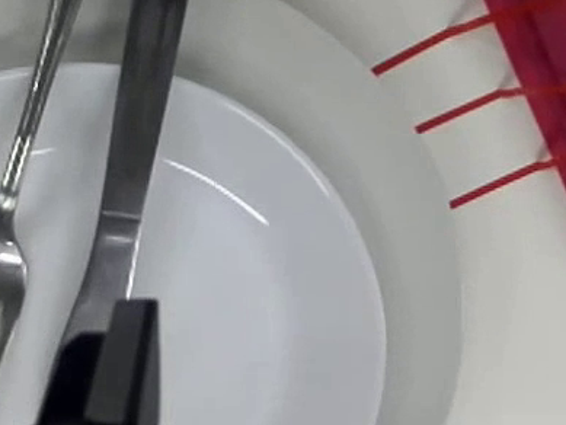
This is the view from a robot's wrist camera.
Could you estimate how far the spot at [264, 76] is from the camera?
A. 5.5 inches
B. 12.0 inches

B.

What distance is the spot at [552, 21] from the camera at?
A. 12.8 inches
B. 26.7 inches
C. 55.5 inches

A.

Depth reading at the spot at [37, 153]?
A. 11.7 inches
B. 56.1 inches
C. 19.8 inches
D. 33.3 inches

A.

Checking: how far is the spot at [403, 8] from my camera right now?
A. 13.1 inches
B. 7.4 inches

A.

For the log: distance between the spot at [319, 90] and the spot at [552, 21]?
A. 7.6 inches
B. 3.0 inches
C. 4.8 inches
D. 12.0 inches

B.

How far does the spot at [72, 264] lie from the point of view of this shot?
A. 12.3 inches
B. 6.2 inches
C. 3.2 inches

A.

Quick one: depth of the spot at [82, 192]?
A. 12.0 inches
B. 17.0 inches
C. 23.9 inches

A.

